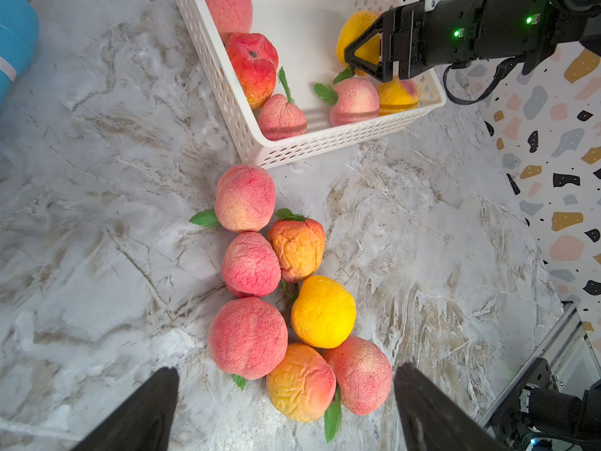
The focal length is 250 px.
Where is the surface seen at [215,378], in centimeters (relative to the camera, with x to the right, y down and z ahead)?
(-8.7, 14.5, 24.8)

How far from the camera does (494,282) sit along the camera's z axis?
1.649 feet

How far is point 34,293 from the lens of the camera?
0.200 m

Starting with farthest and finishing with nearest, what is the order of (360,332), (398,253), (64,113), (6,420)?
(398,253) → (360,332) → (64,113) → (6,420)

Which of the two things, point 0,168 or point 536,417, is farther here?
point 536,417

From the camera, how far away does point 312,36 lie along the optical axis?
16.68 inches

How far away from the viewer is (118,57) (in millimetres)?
279

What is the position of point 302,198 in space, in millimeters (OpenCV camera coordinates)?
(2, -33, 347)

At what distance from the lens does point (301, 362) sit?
0.771 feet

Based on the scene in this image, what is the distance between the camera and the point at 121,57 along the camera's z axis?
11.05 inches

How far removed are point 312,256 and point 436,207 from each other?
31.8 centimetres

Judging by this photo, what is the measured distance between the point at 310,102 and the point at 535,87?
54.3cm

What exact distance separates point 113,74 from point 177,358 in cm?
29.0

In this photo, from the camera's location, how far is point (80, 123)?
24.7cm

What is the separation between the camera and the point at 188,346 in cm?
24.3

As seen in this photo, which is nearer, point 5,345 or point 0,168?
point 5,345

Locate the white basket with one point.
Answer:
(320, 147)

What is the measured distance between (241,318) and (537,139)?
2.448ft
